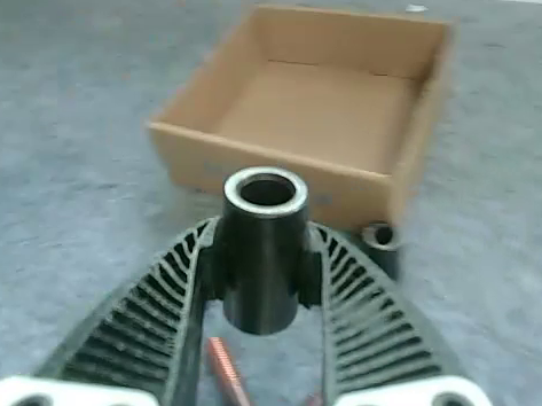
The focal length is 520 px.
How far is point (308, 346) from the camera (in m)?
0.249
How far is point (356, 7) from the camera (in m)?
0.474
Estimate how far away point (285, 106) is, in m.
0.384
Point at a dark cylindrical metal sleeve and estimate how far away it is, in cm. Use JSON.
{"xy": [260, 232], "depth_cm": 10.8}
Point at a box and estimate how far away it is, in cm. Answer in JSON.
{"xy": [329, 95], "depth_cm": 38.5}
